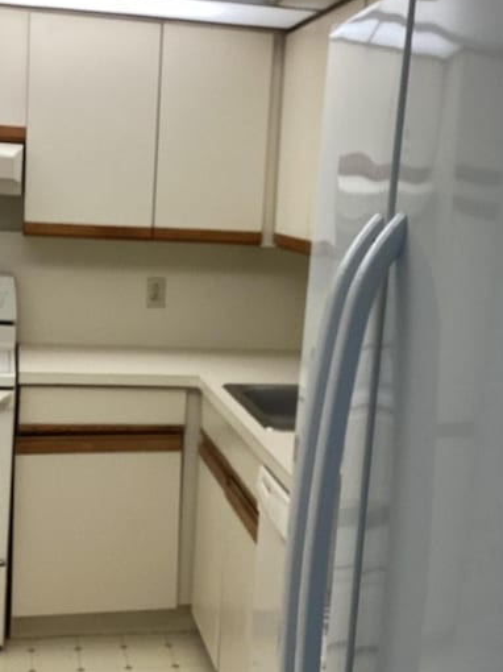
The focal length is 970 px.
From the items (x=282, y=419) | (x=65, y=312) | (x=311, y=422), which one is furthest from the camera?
(x=65, y=312)

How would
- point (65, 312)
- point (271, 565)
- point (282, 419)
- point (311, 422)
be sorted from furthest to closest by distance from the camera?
point (65, 312) > point (282, 419) > point (271, 565) > point (311, 422)

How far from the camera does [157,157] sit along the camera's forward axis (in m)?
3.29

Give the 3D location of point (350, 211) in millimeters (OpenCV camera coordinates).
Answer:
(113, -142, 1101)

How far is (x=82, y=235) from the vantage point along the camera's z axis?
330cm

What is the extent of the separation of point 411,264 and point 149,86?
8.31ft

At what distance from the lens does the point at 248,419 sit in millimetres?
2575

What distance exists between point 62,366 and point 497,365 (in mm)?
2520

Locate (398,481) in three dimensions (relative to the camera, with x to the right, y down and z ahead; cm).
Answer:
(13, 13, 90)

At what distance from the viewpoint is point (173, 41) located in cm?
325

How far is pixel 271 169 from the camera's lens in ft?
11.1

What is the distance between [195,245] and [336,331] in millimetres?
2741

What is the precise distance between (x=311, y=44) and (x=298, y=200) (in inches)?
19.5

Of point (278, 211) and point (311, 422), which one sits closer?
point (311, 422)

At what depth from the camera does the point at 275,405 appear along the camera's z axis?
10.2ft

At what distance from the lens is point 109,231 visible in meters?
3.31

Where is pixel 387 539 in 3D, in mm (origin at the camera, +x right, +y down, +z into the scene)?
(127, 190, 920)

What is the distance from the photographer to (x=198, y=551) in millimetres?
3238

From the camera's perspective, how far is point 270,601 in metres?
2.11

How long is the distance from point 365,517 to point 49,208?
2482 millimetres

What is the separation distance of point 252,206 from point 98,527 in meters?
1.21

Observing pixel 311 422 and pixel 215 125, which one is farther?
pixel 215 125
